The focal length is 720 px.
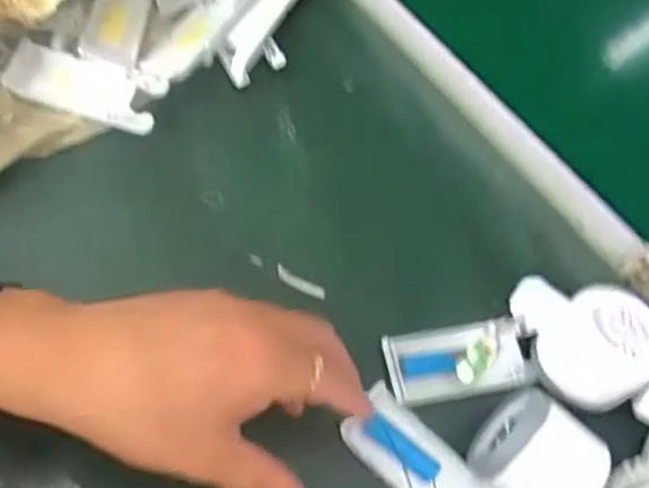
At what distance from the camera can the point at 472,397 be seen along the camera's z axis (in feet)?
1.493

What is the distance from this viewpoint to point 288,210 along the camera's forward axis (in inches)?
20.71

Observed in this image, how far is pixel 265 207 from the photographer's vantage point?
1.685 ft

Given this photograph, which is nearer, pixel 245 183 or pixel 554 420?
pixel 554 420

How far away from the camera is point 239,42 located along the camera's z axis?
1.667 feet

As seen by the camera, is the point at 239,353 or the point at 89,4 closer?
the point at 239,353

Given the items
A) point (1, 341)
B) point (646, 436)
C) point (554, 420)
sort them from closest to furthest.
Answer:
point (1, 341), point (554, 420), point (646, 436)

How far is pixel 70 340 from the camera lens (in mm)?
278

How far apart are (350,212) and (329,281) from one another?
0.056 metres

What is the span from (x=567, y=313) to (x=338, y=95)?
0.223 meters

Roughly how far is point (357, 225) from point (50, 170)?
22.7 cm

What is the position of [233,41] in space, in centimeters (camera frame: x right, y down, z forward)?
(-6.4, -14.3, 50.7)

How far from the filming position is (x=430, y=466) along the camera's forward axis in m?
0.424

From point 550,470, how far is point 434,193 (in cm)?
22.1

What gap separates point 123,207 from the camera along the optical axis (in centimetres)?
47.1

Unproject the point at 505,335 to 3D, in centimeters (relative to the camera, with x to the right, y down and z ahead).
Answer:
(10.9, 5.5, 45.7)

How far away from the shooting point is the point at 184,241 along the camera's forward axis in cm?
48.4

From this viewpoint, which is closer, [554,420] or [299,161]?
[554,420]

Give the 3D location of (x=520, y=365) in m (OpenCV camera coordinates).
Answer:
(0.118, 0.074, 0.461)

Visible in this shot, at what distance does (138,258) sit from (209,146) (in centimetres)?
9.2

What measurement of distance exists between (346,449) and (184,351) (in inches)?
6.57

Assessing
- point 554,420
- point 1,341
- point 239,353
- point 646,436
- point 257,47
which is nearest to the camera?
point 1,341

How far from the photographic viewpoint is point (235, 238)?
49.8 centimetres
